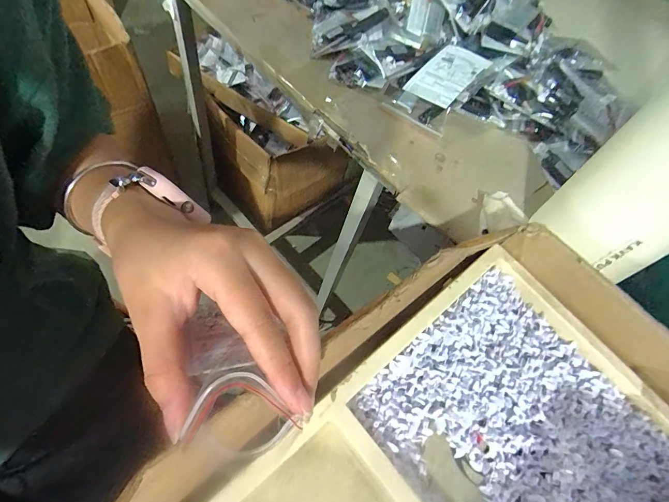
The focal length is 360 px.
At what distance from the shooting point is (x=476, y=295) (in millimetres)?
250

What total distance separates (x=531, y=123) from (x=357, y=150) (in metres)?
0.190

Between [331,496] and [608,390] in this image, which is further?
[608,390]

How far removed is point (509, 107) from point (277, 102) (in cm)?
63.6

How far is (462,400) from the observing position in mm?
221

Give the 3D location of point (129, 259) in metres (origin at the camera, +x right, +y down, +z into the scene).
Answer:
(-0.097, 0.004, 0.172)

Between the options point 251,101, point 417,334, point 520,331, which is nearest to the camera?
point 417,334

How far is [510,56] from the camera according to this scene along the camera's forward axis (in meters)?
0.395

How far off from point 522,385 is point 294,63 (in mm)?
343

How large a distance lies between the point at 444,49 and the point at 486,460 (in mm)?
371

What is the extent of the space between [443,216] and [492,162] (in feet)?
0.304

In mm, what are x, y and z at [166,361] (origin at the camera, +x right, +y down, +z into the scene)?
(-70, 46, 150)

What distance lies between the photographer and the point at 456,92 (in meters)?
0.349

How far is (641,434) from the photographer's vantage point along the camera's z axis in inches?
8.96

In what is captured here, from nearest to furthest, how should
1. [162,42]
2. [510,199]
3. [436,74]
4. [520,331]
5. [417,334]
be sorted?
1. [417,334]
2. [520,331]
3. [510,199]
4. [436,74]
5. [162,42]

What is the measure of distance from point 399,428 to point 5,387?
0.331 meters

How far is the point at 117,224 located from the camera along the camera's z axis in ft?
0.637

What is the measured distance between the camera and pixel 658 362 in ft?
0.756

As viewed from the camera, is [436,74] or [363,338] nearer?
[363,338]

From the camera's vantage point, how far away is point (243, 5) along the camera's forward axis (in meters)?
0.410

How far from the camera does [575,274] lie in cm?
23.6

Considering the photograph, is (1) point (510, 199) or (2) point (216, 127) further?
(2) point (216, 127)

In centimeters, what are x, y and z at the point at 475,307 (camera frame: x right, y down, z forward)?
(9.6, 3.9, 24.7)
